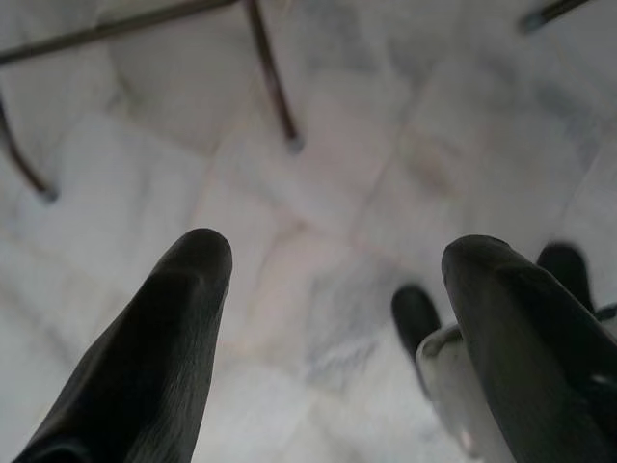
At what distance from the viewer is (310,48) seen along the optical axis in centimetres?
67.1

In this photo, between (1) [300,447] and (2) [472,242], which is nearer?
(2) [472,242]

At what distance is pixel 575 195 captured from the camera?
24.11 inches

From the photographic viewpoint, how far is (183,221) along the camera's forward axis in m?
0.685

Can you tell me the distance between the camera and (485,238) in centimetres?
10.1

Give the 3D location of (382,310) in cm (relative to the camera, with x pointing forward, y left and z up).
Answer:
(63.5, -11.4, -12.8)

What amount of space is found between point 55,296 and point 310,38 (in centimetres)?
65.3

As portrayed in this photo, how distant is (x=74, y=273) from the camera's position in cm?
71.5

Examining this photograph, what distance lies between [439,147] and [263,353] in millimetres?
447

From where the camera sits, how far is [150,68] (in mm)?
745

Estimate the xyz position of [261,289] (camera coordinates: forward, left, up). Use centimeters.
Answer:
(65.9, 8.4, -9.8)

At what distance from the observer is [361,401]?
2.086 ft

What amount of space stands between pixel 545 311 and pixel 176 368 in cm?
6.2

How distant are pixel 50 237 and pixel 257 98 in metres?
0.468

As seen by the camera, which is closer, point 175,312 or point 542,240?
point 175,312

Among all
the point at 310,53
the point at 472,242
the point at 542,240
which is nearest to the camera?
the point at 472,242

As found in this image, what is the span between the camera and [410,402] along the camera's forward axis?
626mm

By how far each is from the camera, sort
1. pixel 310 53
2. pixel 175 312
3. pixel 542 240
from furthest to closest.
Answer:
pixel 310 53 > pixel 542 240 > pixel 175 312

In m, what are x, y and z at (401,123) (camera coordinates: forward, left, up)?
(0.650, -0.149, 0.177)

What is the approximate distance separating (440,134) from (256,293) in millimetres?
401

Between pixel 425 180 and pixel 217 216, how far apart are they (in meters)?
0.353

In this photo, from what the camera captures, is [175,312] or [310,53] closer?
[175,312]

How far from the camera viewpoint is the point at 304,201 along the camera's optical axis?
65.7 cm
